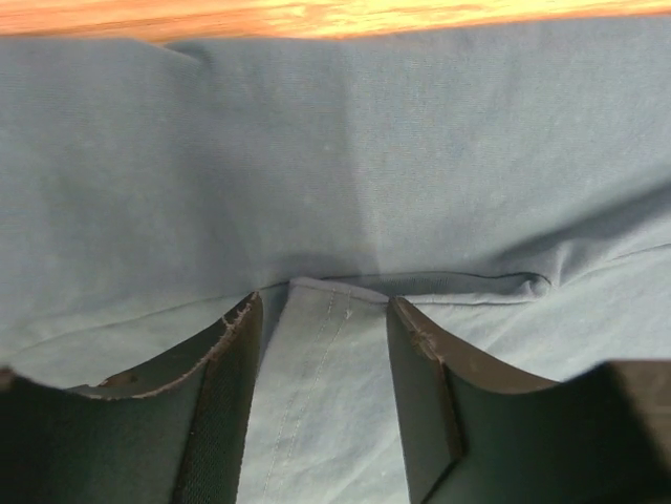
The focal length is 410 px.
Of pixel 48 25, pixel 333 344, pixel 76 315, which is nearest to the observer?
pixel 48 25

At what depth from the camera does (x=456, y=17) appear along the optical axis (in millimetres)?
150

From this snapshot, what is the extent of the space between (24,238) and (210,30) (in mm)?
88

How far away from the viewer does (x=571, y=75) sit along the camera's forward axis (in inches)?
6.35

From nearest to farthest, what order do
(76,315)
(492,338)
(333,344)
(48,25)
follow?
(48,25) → (76,315) → (333,344) → (492,338)

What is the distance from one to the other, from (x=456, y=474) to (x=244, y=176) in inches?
4.27

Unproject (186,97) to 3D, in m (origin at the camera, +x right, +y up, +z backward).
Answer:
(-0.047, 0.049, -0.129)

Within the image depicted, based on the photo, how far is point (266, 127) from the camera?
0.137 meters

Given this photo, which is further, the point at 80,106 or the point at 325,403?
the point at 325,403

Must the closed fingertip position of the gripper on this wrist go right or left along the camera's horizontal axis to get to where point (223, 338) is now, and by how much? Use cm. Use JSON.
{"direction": "left", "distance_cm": 2.4}

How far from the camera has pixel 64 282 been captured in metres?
0.134

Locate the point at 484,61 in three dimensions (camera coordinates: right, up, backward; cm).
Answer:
(5.5, 7.1, -15.1)

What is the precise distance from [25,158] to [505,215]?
0.171 m

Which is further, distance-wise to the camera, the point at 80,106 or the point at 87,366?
the point at 87,366

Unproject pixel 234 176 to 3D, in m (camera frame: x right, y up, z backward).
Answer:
(-0.035, 0.026, -0.140)

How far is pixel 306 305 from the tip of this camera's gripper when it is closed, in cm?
1.1

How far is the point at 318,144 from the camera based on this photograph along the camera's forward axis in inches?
5.63

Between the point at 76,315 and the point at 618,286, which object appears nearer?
the point at 76,315

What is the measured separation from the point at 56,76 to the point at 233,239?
0.071 m

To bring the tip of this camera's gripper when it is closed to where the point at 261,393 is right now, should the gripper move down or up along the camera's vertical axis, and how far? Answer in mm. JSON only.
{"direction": "down", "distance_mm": 37}

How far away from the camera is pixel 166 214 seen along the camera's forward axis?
13.9 cm

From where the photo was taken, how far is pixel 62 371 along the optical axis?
0.476 feet

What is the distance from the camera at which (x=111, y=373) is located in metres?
0.149

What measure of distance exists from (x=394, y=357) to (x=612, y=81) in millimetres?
145

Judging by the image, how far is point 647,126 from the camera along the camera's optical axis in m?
0.176

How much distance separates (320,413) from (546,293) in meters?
0.110

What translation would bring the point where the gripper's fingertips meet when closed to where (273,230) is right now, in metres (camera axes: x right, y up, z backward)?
(-0.020, 0.027, -0.001)
